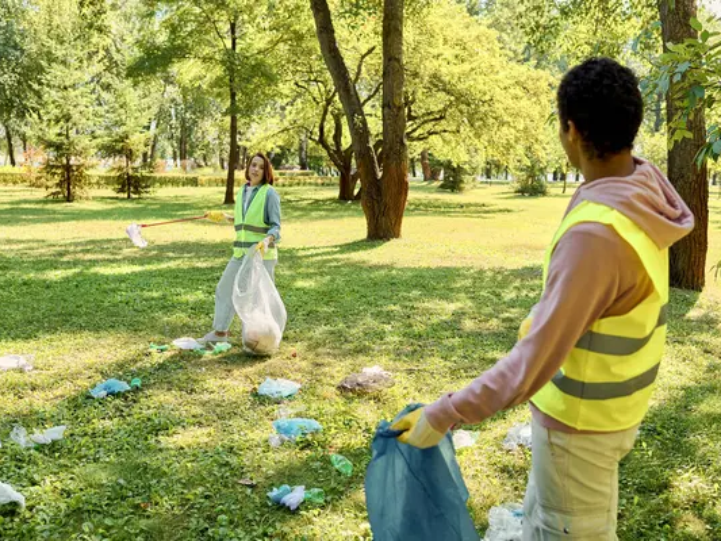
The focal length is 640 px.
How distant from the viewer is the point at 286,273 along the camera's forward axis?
10.4 m

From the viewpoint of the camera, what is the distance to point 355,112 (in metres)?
13.2

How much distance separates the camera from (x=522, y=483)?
3751mm

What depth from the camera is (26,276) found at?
9.78m

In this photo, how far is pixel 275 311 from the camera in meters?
5.94

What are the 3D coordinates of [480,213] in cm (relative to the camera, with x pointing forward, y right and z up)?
(2414, 453, 217)

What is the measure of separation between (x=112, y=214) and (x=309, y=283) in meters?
12.7

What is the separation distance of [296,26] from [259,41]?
2.68 metres

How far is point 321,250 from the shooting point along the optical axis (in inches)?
515

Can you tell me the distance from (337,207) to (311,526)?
21.8 meters

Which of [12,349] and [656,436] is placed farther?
[12,349]

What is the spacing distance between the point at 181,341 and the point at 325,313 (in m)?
1.97

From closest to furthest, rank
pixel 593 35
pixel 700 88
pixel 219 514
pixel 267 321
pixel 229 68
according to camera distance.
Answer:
pixel 700 88 → pixel 219 514 → pixel 267 321 → pixel 593 35 → pixel 229 68

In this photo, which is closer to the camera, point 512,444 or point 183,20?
point 512,444

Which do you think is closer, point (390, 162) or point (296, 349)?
point (296, 349)

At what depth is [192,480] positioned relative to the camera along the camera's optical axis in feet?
12.2

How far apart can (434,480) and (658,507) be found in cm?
218

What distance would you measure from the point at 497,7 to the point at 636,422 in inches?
2086

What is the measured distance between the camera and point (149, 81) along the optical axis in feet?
77.4

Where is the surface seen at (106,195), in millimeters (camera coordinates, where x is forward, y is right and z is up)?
(28754, -11282, 3333)

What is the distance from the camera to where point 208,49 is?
910 inches

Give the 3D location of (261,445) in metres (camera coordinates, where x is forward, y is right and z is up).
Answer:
(4.20, -0.64, -1.14)

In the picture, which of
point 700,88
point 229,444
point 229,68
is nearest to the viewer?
point 700,88
